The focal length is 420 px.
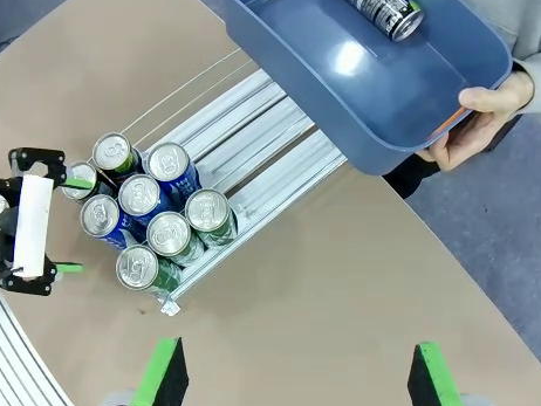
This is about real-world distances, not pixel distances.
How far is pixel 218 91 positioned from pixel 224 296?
13.03 inches

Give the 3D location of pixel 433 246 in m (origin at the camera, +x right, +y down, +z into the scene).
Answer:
(0.251, 0.065, 0.615)

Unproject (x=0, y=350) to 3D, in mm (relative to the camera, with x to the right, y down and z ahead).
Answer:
(-546, 283, 689)

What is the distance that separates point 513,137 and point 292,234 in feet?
4.901

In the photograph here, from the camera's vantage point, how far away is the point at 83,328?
583mm

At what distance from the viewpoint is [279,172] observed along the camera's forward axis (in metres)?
0.639

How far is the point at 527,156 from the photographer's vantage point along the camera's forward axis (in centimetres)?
161.7

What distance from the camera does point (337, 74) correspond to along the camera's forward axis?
449mm

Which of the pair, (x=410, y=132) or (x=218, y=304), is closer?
(x=410, y=132)

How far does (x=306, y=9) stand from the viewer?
46.8 cm

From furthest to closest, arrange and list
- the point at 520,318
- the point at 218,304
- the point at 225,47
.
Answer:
the point at 520,318 → the point at 225,47 → the point at 218,304

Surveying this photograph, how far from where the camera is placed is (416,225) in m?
0.623

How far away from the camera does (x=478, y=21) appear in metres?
0.377

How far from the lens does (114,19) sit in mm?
735

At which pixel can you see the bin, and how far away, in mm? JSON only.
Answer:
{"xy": [385, 71], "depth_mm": 447}

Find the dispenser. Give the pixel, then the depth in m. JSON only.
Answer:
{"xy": [269, 130], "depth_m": 0.659}

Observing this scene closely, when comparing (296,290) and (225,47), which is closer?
(296,290)

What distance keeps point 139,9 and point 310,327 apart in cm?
65.5

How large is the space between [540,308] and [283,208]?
1422 millimetres
